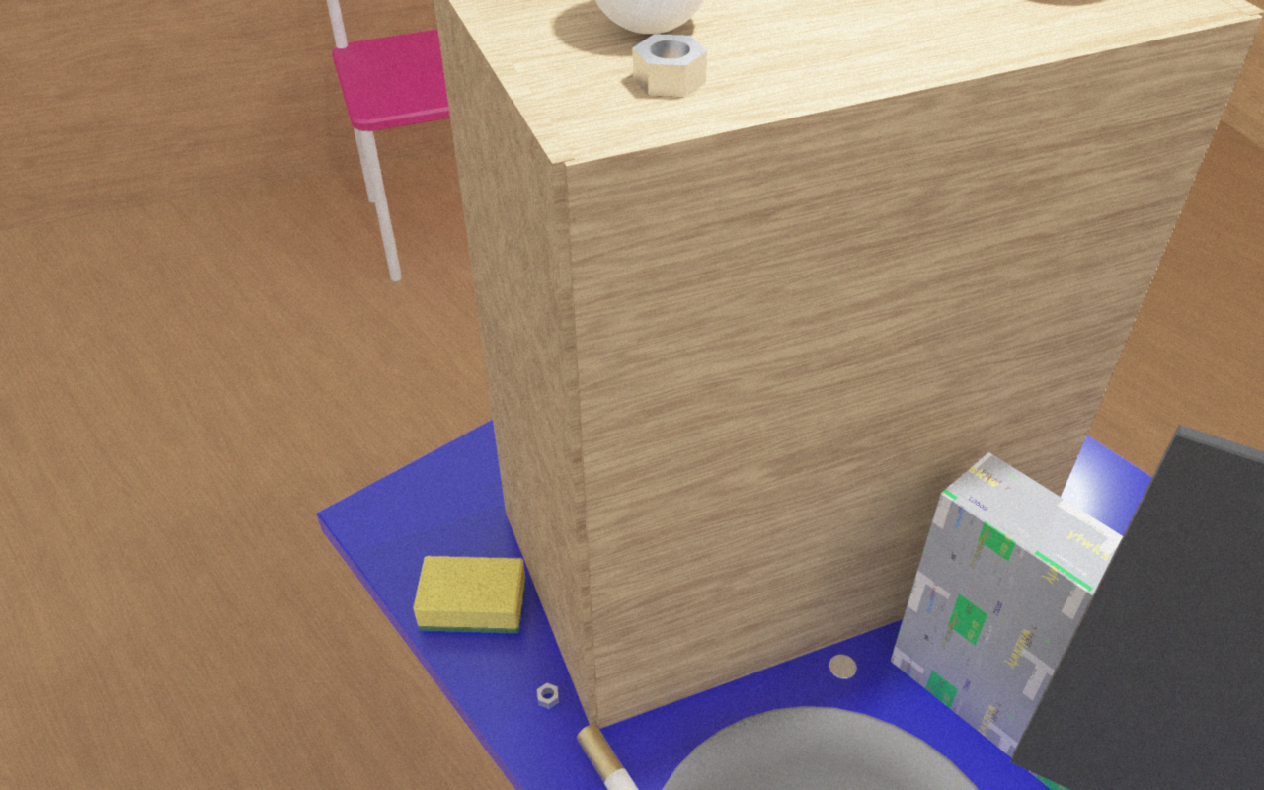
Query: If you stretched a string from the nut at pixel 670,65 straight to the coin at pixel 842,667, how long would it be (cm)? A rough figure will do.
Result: approximately 55cm
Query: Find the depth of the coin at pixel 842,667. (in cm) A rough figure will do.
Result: approximately 87cm
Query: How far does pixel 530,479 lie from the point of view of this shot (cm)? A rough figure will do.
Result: approximately 79cm
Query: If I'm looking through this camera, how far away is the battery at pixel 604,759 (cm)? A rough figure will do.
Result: approximately 79cm
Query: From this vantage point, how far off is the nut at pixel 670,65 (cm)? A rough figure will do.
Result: approximately 51cm
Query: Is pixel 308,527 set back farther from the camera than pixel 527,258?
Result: yes
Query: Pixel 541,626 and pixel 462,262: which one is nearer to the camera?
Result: pixel 541,626
